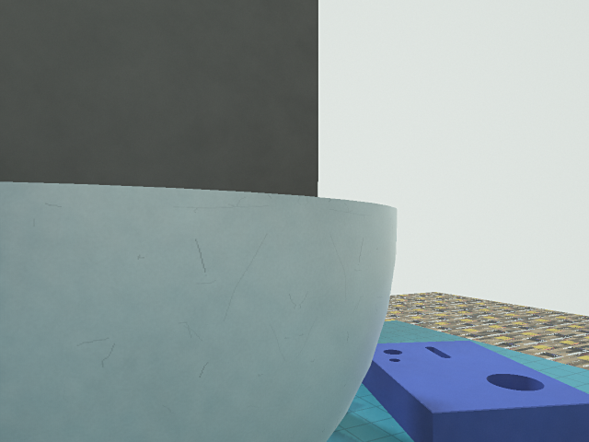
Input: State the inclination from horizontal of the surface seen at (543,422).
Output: 90°
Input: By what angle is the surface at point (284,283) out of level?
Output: 81°
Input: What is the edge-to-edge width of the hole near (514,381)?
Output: 3.5 centimeters
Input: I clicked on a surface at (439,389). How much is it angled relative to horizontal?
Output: 0°
